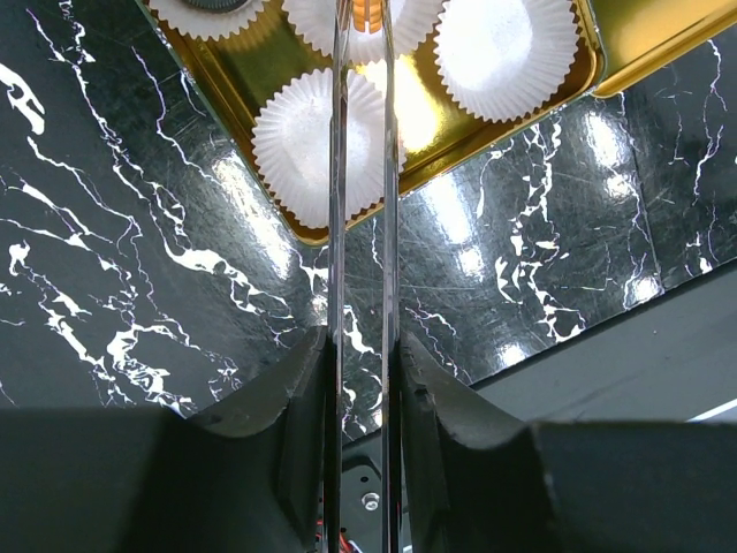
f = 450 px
Prompt: Let me know the depth of the surface at (647, 388). (in millimeters) Roughly is fine. Say it as you would aloud.
Response: three hundred fifty millimetres

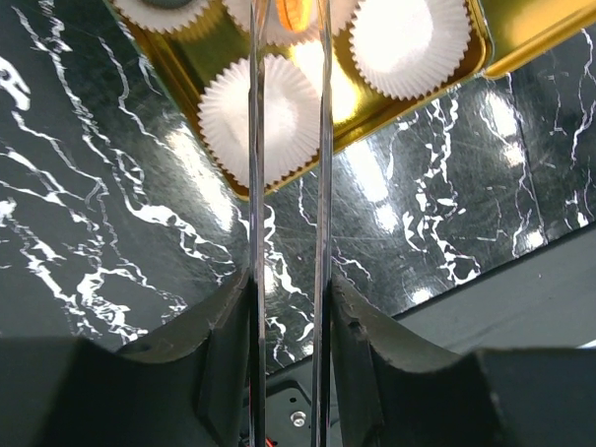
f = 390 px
Prompt: Let me know the depth of the surface at (267, 365). (in millimeters) Roughly is fine. Say it as you would aloud.
Response: three hundred forty-two millimetres

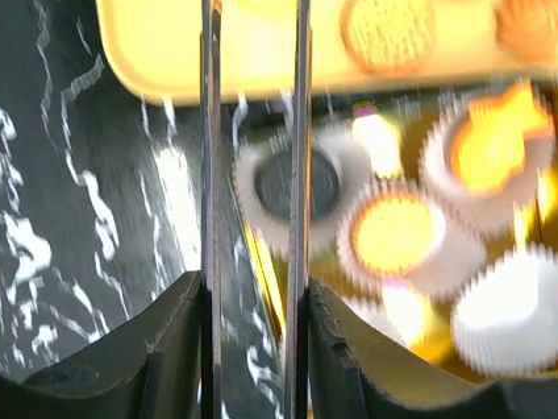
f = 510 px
Prompt: Let me know the depth of the surface at (323, 356). (in millimeters) Roughly is fine. Say it as you would aloud.
Response: one hundred ten millimetres

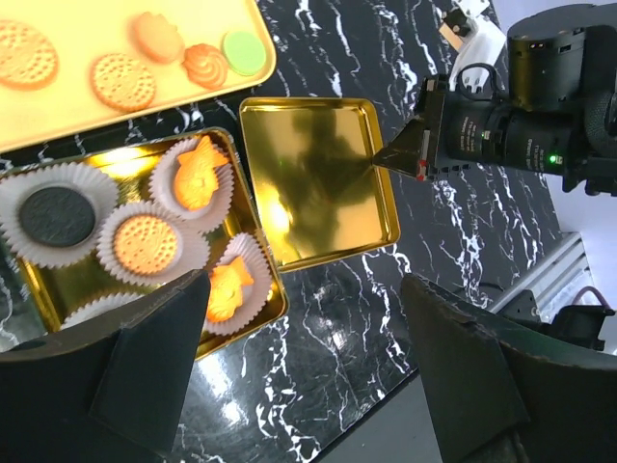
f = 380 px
Prompt: Let me know the depth of the surface at (213, 276). (in millimeters) Roughly is fine. Say it as you would aloud.
Response: three hundred twenty-one millimetres

